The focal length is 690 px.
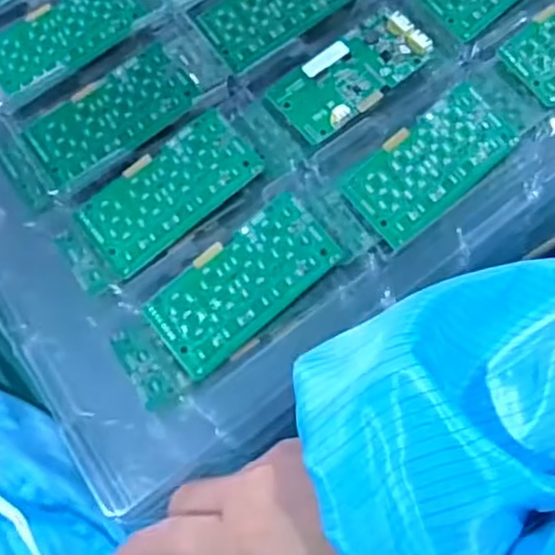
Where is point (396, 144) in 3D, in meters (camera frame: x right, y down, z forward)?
(0.065, -0.072, 0.365)

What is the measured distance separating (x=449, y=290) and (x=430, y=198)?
0.07m

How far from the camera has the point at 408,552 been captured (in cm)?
27.3

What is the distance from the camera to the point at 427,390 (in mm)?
264

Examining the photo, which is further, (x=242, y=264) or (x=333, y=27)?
(x=333, y=27)

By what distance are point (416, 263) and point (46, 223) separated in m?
0.20

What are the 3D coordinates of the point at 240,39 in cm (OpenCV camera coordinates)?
(-2.1, -14.4, 40.9)

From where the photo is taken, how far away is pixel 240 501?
1.003ft

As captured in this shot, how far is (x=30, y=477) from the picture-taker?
39.6 centimetres

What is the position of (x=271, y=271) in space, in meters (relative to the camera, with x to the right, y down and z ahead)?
(-0.001, -0.004, 0.358)

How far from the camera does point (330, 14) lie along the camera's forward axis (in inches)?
15.91

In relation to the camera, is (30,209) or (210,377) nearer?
(210,377)

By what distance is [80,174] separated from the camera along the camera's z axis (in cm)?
39.9

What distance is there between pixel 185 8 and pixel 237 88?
6.7cm

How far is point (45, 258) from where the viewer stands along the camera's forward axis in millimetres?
404

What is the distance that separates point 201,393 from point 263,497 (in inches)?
2.82

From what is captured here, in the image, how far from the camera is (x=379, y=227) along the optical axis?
0.36m

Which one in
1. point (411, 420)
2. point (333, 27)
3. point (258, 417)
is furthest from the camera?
point (333, 27)

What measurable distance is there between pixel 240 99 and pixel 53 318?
154 mm

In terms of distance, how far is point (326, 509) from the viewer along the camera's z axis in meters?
0.27

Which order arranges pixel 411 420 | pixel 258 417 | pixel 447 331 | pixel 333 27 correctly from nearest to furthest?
1. pixel 411 420
2. pixel 447 331
3. pixel 258 417
4. pixel 333 27

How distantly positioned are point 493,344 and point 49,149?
0.864ft

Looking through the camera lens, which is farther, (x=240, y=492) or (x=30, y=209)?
(x=30, y=209)
